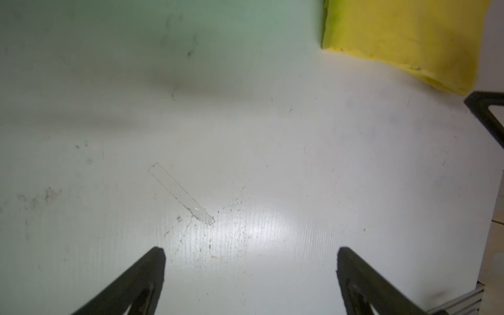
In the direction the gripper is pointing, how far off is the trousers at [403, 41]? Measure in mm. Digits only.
217
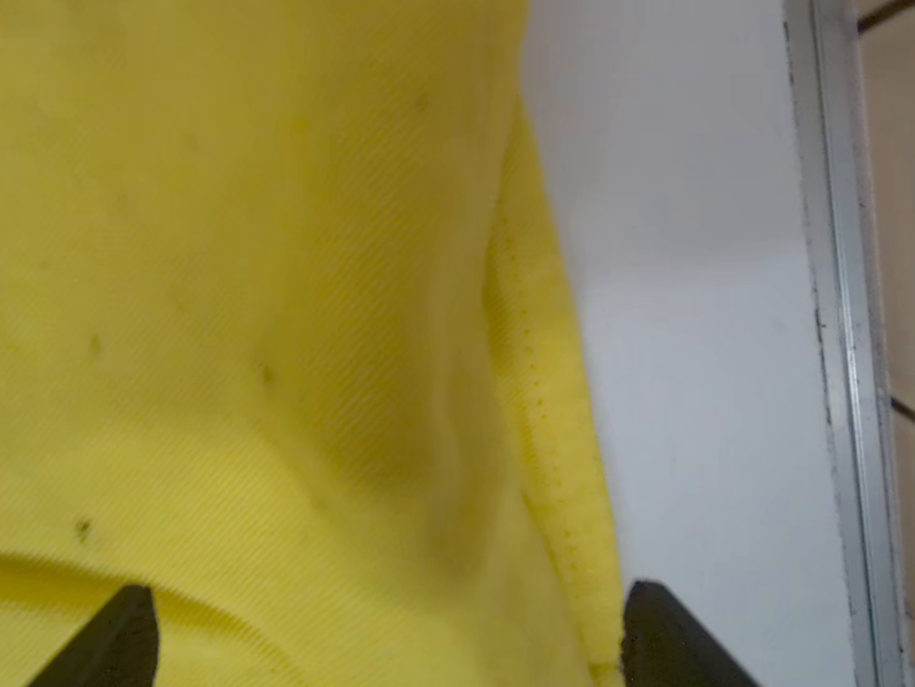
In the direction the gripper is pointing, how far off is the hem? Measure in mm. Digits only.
56
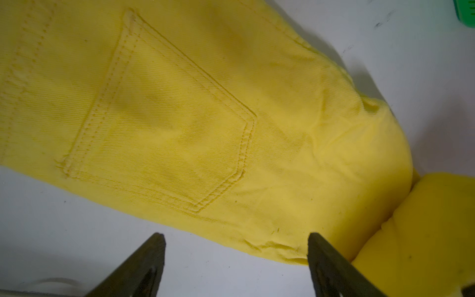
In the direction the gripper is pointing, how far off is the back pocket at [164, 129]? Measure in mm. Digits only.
71
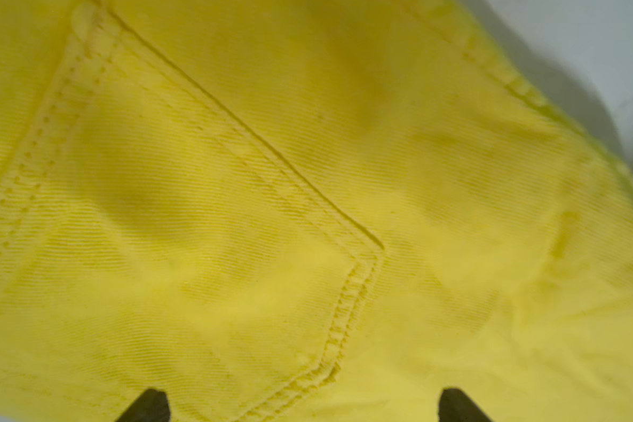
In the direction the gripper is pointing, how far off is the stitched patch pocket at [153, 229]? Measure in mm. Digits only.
40
